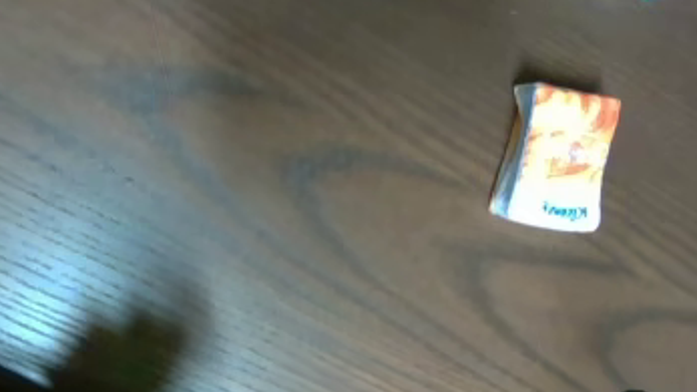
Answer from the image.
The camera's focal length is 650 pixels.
### The spot at pixel (645,31) vs the spot at pixel (91,163): is the first one farther from the camera?
a) No b) Yes
b) Yes

### what depth is the spot at pixel (408,69) at
a) 19.2cm b) 10.3cm c) 5.5cm d) 36.0cm
d) 36.0cm

### What distance separates the spot at pixel (609,1) from the camera?
a) 38.9cm b) 59.7cm c) 91.5cm
a) 38.9cm

### From the camera's point of view, is the spot at pixel (163,113) more than 40cm away?
a) Yes b) No
b) No

### Tell me if the spot at pixel (250,300) is beyond 60cm from the camera.
a) Yes b) No
b) No

### how far away is the spot at pixel (95,153) from the camera in this shot
a) 22.2cm b) 31.9cm
b) 31.9cm

